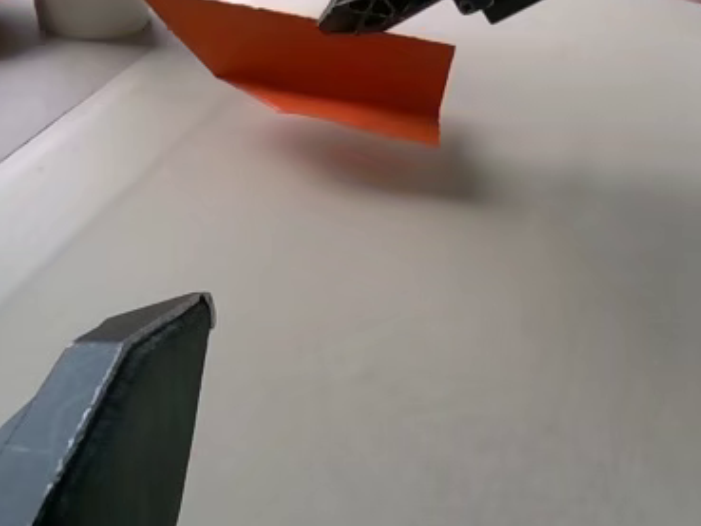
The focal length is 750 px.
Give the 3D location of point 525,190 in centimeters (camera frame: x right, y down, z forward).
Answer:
(8.5, -3.5, 36.1)

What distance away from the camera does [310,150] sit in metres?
0.374

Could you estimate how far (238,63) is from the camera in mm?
384

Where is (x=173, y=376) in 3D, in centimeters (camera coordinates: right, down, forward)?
(-2.0, 1.3, 8.7)

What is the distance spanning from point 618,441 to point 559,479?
29 millimetres

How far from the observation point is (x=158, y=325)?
8.4 cm

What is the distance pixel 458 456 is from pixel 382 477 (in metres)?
0.026

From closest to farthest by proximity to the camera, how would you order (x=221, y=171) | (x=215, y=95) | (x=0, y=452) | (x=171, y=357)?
1. (x=0, y=452)
2. (x=171, y=357)
3. (x=221, y=171)
4. (x=215, y=95)

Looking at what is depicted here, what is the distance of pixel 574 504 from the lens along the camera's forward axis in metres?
0.228

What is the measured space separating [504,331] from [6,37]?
0.338 meters

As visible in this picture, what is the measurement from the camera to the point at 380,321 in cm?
28.6

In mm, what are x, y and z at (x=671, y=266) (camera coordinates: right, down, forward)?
(143, 2, 325)

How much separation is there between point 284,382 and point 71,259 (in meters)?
0.106

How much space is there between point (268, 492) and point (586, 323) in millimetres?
142

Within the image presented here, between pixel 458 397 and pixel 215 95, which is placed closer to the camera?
pixel 458 397

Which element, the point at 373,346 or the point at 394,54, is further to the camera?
the point at 394,54

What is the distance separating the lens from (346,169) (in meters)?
0.364

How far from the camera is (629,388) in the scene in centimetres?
26.7

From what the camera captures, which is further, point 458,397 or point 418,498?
point 458,397

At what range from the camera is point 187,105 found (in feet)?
1.321

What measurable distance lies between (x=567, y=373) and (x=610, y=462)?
40 mm

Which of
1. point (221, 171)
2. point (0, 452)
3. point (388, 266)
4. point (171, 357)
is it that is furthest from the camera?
point (221, 171)

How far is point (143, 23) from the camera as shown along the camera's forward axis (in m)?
0.458
